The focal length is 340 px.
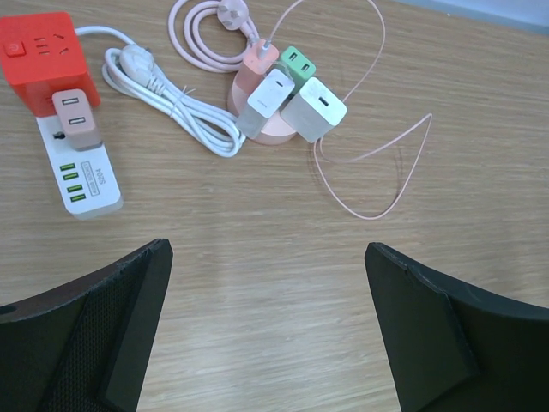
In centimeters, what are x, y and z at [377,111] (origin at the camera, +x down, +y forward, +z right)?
(-14.0, 48.6, 14.7)

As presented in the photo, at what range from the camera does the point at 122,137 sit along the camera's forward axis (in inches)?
14.24

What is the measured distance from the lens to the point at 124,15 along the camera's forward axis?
1.280 feet

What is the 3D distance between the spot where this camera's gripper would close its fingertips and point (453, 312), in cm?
8.4

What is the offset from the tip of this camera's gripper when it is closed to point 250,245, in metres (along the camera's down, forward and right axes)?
(0.025, 0.236, -0.026)

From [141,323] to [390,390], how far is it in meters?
0.392

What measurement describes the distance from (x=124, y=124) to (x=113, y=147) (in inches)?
1.12

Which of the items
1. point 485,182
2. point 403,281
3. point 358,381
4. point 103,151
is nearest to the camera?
point 403,281

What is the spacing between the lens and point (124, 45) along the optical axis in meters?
0.384

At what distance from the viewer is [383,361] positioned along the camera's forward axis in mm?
412

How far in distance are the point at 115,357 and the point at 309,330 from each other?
32.0cm

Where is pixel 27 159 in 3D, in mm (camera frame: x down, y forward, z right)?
(-48, 328, -245)

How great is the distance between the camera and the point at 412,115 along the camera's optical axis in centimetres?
50.8

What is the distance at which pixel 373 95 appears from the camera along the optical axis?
491 millimetres

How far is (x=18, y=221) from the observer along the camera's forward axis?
1.035 ft

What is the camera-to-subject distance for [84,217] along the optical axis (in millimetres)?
326

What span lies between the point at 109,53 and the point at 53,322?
1.151 feet

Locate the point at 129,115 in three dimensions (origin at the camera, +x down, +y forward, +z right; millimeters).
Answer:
(-102, 369, -160)

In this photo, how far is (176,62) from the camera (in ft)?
1.312

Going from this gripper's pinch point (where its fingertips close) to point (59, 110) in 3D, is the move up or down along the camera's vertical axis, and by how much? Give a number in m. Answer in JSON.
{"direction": "up", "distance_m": 0.099}

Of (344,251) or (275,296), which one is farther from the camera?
(344,251)

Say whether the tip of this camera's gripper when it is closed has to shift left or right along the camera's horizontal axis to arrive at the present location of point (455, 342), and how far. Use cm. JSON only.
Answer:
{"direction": "right", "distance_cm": 4.5}

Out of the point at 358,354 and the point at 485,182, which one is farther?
the point at 485,182

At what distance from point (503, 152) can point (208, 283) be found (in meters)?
0.525

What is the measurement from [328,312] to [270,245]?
0.107 m

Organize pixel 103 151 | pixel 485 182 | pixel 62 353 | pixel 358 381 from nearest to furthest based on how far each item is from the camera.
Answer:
1. pixel 62 353
2. pixel 103 151
3. pixel 358 381
4. pixel 485 182

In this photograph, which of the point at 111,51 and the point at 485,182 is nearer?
the point at 111,51
